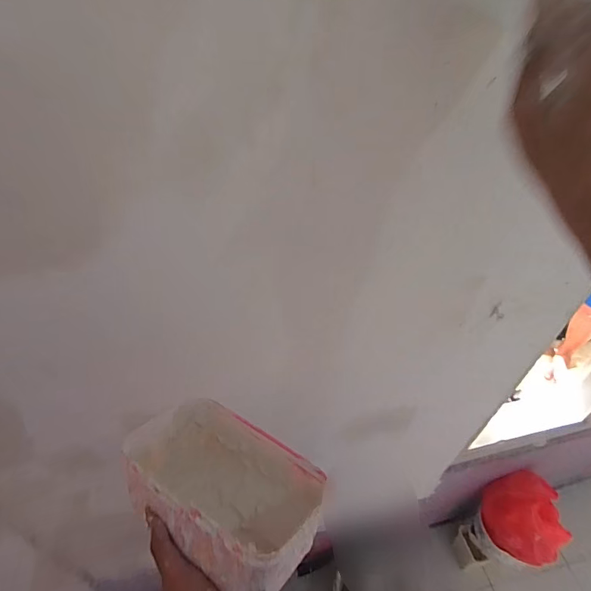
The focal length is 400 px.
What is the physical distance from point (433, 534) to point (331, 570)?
34.7 centimetres

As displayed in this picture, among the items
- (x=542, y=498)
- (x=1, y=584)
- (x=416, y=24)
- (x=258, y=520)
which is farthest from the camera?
(x=542, y=498)

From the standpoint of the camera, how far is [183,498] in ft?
1.44

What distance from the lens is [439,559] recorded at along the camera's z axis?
4.175ft

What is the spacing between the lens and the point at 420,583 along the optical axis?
1.23 metres

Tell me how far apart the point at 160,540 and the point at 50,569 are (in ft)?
1.62

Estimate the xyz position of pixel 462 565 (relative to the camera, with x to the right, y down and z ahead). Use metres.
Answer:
(0.548, 0.877, 1.296)

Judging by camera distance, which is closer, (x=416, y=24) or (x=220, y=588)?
(x=416, y=24)

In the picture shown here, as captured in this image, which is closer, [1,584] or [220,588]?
[220,588]

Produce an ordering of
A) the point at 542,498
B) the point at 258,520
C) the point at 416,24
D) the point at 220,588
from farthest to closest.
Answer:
the point at 542,498 → the point at 258,520 → the point at 220,588 → the point at 416,24

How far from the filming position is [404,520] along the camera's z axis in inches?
50.49

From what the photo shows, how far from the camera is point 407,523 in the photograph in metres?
1.28

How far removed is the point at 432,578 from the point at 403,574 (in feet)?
0.30

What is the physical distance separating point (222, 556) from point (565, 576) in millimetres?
1533

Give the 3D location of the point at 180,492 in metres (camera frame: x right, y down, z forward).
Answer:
(-0.122, 0.213, 0.440)

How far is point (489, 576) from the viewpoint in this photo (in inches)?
53.86

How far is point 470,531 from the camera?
131.7 cm

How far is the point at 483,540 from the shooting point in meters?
1.31

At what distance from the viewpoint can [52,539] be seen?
0.67 metres

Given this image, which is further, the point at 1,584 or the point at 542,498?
the point at 542,498

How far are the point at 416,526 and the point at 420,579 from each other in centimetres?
14.0

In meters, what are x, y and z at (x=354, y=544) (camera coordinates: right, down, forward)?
(0.198, 0.804, 1.301)

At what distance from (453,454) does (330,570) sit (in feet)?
2.05
